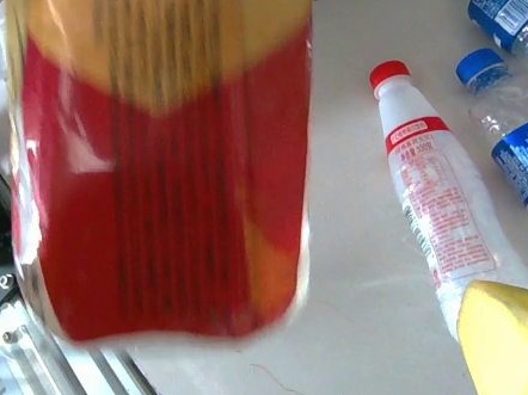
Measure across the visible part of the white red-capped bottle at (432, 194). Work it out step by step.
Real span ≈ 5.2 cm
Edges: (403, 209), (478, 172)
Apparent span = √((478 - 403)² + (209 - 172)²) = 84 px
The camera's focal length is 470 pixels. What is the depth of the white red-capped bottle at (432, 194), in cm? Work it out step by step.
Distance from the camera = focal length × real span / apparent span = 470 × 5.2 / 84 = 29.1 cm
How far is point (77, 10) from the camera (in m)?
0.067
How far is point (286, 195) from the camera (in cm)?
7.7
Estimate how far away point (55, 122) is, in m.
0.069
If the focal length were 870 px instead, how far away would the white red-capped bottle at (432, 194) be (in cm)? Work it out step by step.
Distance from the camera = focal length × real span / apparent span = 870 × 5.2 / 84 = 53.9 cm
